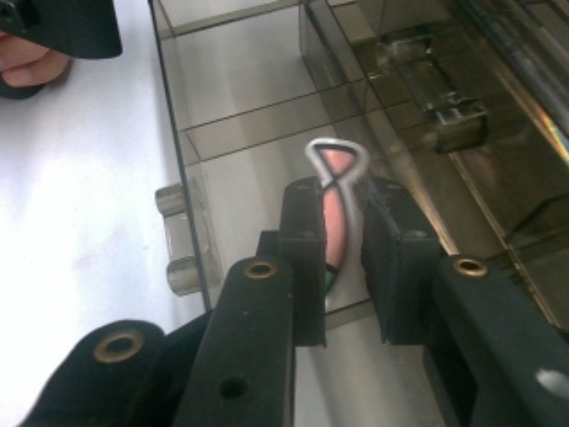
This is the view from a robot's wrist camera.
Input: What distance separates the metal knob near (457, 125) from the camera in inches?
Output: Around 3.0 inches
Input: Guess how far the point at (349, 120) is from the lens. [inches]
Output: Around 7.0 inches
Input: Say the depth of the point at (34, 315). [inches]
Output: Around 6.2 inches
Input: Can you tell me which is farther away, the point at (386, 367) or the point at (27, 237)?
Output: The point at (27, 237)
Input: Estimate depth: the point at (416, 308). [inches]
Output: Around 3.0 inches
